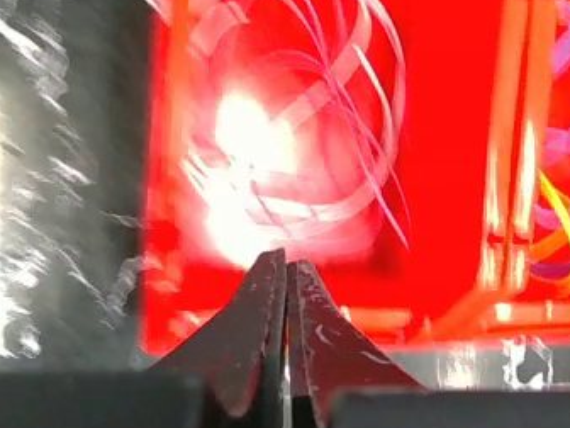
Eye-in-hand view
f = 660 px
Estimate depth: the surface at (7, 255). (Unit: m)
Approx. 0.267 m.
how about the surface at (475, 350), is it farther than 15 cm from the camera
Yes.
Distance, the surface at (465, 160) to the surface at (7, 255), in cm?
Approx. 18.3 cm.
